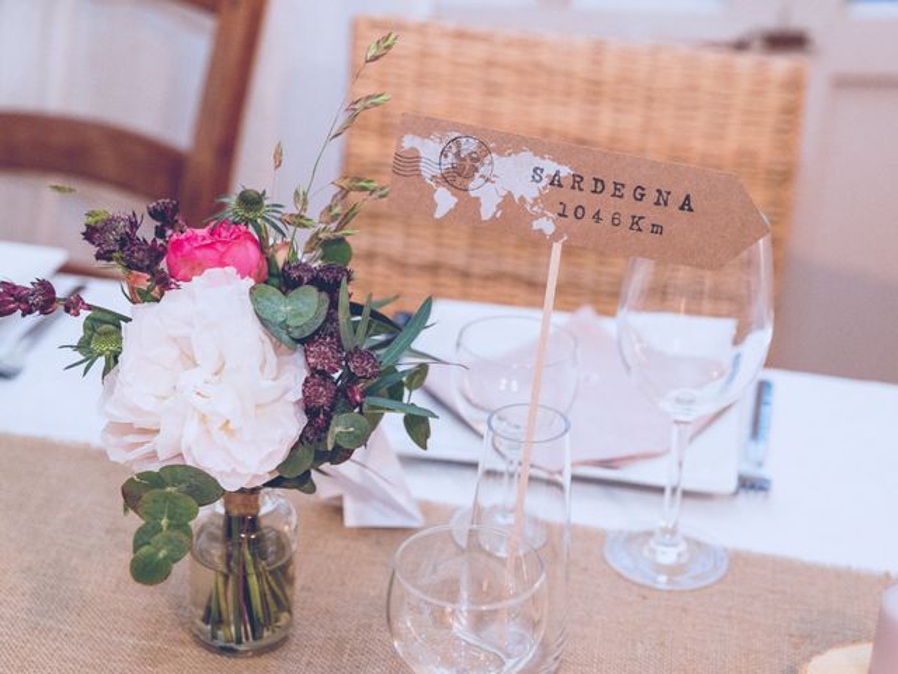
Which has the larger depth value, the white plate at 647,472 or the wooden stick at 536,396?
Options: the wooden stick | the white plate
the white plate
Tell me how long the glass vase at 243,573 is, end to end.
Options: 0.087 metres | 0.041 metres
0.087 metres
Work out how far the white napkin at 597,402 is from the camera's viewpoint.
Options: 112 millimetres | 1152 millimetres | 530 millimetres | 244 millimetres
1152 millimetres
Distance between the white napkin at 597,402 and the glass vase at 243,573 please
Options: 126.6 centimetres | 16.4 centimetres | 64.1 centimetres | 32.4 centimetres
32.4 centimetres
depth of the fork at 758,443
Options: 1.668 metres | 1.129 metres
1.129 metres
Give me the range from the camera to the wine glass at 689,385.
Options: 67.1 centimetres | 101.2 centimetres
101.2 centimetres
